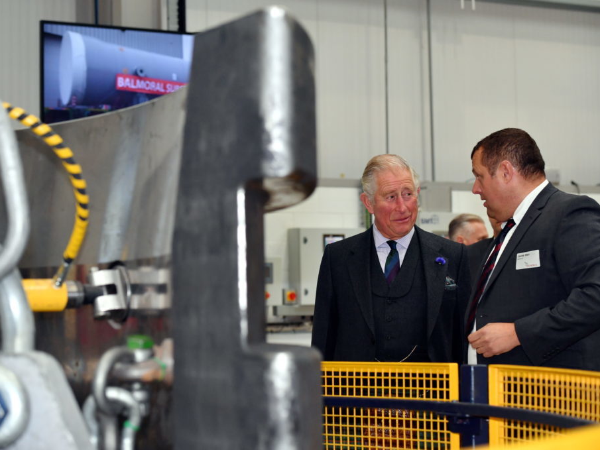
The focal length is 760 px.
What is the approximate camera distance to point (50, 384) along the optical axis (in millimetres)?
701

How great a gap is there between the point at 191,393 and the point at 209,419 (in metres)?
0.03

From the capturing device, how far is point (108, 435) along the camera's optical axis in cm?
78

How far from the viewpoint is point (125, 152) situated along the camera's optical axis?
2.83 ft

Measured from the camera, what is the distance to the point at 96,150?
0.90 meters

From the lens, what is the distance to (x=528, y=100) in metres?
6.54

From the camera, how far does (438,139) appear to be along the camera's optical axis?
6.19 m

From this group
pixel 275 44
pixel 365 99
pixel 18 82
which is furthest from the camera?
pixel 365 99

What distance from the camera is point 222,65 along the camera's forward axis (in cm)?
73

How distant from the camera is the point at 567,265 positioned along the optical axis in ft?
6.32

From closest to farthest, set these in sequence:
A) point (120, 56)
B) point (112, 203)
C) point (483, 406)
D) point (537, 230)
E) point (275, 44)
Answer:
point (275, 44) → point (112, 203) → point (483, 406) → point (537, 230) → point (120, 56)

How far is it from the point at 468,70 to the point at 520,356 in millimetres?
4796

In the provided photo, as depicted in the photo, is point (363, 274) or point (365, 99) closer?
point (363, 274)

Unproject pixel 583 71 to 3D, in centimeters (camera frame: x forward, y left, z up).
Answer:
(676, -252, 136)

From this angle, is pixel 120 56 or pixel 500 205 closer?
pixel 500 205

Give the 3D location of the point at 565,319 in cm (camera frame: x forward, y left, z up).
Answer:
(181, -63, -22)

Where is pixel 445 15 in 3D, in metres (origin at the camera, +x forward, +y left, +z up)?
(6.27, -1.20, 1.73)

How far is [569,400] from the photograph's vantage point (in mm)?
1175

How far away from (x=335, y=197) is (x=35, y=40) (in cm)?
235

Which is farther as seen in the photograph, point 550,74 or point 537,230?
point 550,74

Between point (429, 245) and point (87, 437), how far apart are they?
171 cm

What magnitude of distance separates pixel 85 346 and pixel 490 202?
1.63 meters

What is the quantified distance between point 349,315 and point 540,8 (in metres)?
5.25
